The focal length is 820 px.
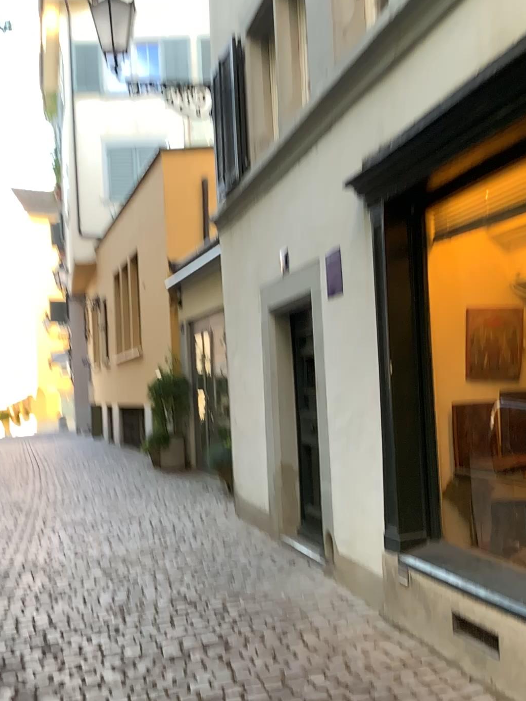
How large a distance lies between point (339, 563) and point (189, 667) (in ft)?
5.03

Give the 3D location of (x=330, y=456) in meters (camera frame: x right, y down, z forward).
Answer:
(0.41, 0.65, 4.93)

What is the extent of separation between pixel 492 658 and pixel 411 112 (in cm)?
243

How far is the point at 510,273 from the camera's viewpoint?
4.22 meters

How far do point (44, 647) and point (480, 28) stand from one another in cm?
342

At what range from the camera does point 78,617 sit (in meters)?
4.47

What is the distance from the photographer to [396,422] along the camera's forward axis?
169 inches

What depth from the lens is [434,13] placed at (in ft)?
11.9

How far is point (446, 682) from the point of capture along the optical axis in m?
3.24

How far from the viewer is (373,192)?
4.22 meters

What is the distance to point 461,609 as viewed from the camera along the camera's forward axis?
137 inches

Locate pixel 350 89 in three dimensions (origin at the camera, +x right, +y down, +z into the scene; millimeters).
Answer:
(471, -1409, 4503)

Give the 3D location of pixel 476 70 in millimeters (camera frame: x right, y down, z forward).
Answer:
(813, -1065, 3189)

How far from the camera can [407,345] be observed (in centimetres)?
424

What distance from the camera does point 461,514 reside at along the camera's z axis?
14.1 ft

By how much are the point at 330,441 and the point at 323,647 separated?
4.77ft
